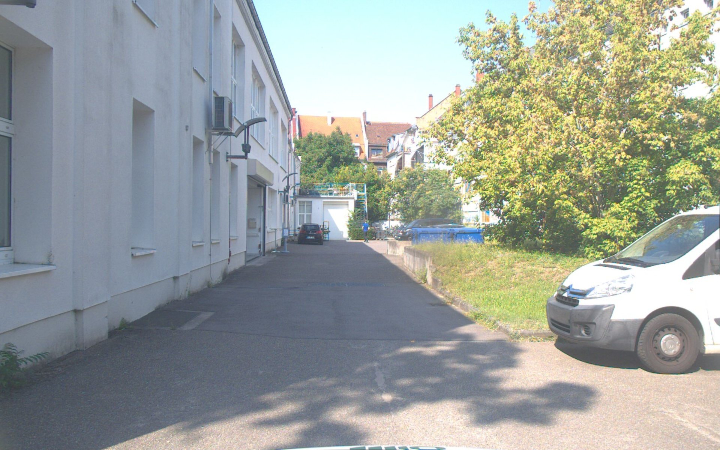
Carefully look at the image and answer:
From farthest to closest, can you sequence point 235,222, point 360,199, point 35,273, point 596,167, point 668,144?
point 360,199
point 235,222
point 596,167
point 668,144
point 35,273

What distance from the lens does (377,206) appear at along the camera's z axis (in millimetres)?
69506

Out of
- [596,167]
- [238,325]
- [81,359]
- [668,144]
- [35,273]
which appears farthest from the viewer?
[596,167]

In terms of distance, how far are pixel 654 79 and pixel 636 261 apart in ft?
28.5

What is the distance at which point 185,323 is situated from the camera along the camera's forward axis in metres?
9.25

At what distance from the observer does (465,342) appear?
836 centimetres

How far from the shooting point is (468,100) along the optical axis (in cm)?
1950

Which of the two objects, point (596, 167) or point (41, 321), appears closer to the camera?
point (41, 321)

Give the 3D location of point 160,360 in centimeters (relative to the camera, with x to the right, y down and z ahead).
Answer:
(-231, 149, 680)

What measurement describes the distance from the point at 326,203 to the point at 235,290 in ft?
146

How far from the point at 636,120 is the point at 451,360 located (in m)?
10.8

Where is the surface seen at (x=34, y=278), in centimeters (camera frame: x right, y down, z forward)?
(-335, 55, 613)

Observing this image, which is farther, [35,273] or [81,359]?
[81,359]

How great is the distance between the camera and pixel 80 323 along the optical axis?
23.6 ft

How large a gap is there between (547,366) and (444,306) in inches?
218

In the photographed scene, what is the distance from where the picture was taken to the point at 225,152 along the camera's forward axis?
662 inches

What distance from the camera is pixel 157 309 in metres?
10.5

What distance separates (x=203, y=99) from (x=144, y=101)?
174 inches

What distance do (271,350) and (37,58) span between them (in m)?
4.06

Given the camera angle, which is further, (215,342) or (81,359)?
(215,342)

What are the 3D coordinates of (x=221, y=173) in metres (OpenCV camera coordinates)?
(-3.89, -1.23, 16.27)

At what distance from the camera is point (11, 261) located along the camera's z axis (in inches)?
251

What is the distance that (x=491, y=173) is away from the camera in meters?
17.0
